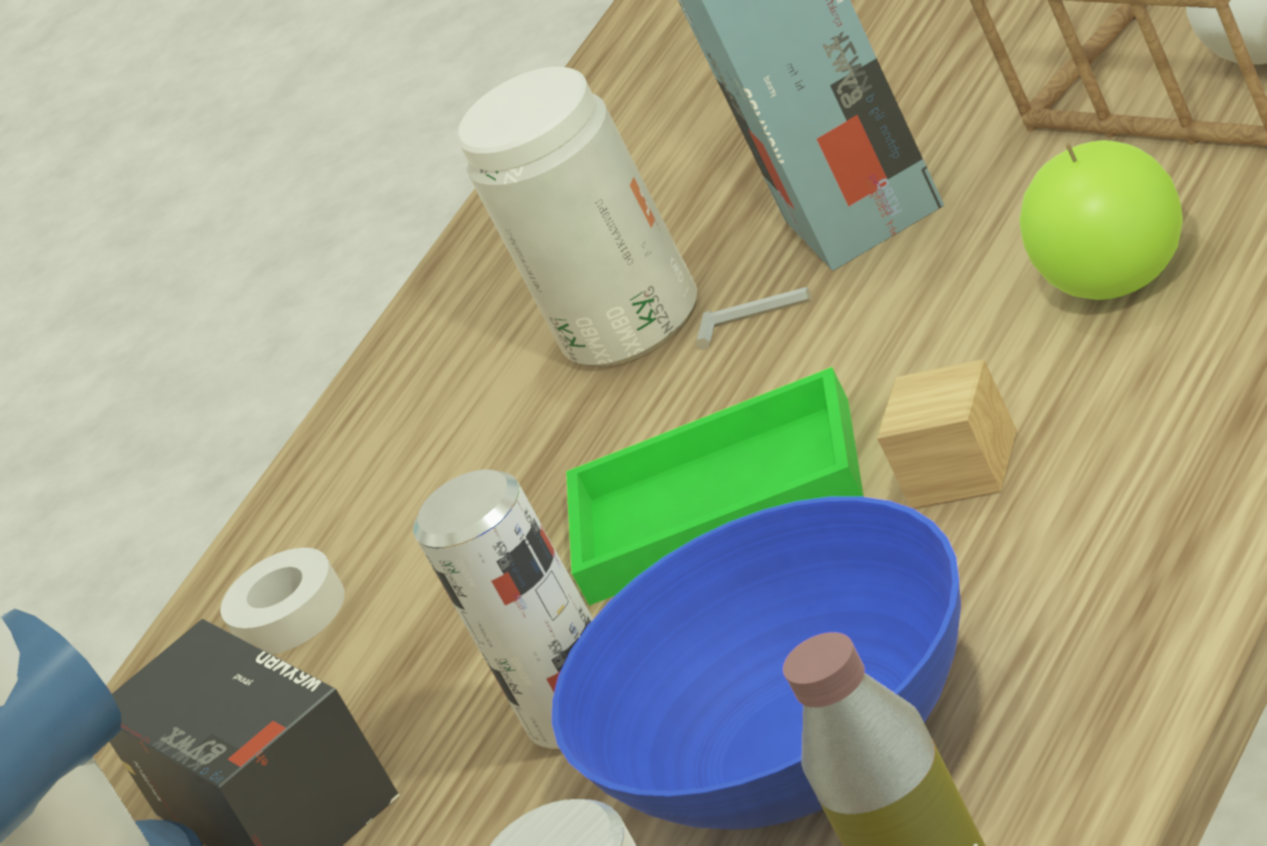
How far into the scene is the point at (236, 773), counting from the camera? About 1.93 m
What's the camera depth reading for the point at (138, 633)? About 3.89 m
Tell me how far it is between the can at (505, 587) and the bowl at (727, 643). About 0.11 m
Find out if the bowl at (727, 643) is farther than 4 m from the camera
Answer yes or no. No
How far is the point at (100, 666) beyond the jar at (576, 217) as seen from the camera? About 1.72 m
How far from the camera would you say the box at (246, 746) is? About 1.94 m
